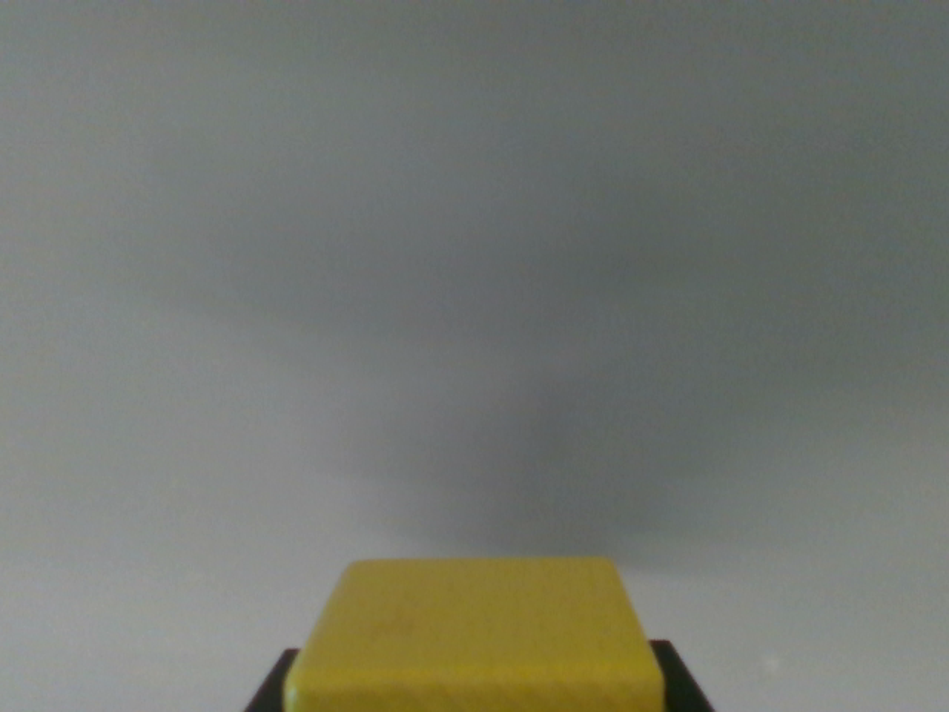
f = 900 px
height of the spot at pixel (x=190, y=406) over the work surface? Its height is 0 mm.
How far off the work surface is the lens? It's 187 mm up.
